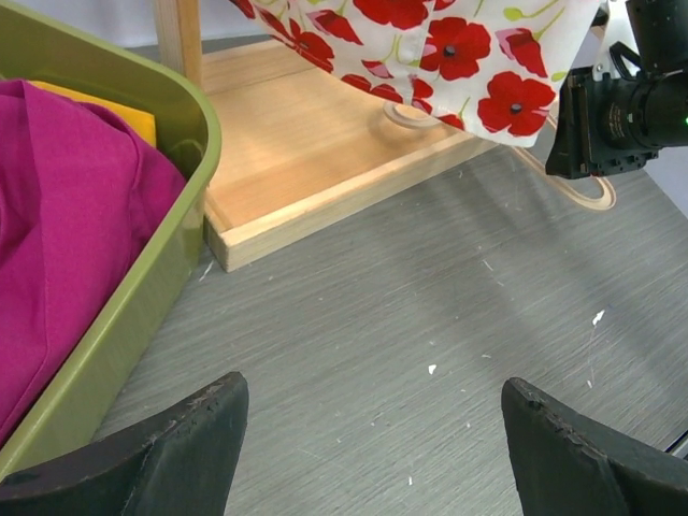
<question>What's the depth to the surface at [181, 266] in m? Roughly is fine.</question>
<answer>0.36 m</answer>
<question>the depth at the surface at [273, 396] in m? Roughly is fine.</question>
<answer>0.40 m</answer>
<question>Along the optical axis, what's the offset from the surface at [669, 97] to the surface at [428, 218] in m? Roughly is fine.</question>
<answer>0.20 m</answer>
<question>Distance of the surface at [548, 287] from the lens in m? Roughly is fine.</question>
<answer>0.51 m</answer>
<question>If you measured straight from the surface at [669, 97] to the surface at [548, 287] with a ruler, what would you get in m? Roughly is fine.</question>
<answer>0.24 m</answer>
